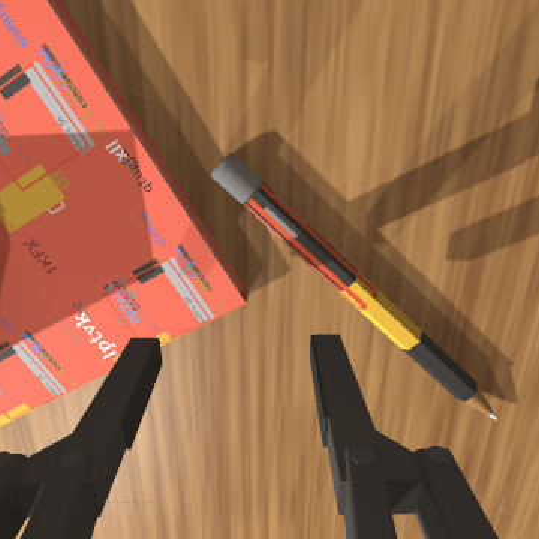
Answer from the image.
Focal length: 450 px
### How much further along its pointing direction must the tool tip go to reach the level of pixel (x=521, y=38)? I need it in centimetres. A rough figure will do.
3cm.

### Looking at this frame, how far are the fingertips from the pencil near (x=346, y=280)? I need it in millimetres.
44mm.

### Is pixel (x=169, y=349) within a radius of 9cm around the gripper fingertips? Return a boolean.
True

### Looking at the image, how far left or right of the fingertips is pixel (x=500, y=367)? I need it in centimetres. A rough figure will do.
Right 10cm.

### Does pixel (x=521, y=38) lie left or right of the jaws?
Right.

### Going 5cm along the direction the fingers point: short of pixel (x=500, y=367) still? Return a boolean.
False

